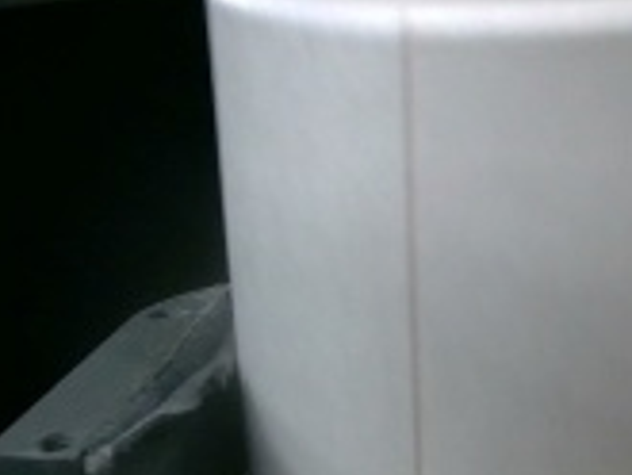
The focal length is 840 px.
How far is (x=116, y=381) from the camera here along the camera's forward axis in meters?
0.081

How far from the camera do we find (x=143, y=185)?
121.7 centimetres

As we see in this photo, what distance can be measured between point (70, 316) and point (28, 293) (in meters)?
0.065

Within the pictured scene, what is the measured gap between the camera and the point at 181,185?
1257mm

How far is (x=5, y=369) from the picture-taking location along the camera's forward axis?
3.690ft

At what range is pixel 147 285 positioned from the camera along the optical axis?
1.241m

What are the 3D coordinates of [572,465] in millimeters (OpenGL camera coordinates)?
(18, -16, -55)

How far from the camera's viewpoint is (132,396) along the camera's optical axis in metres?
0.077

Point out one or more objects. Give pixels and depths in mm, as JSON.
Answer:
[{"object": "top cup", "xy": [568, 304], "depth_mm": 52}]

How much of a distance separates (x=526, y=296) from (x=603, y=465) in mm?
14

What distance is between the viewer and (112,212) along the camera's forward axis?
119.1cm

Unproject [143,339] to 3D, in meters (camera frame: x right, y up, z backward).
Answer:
(-0.017, -0.010, -0.089)

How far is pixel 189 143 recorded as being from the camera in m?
1.256
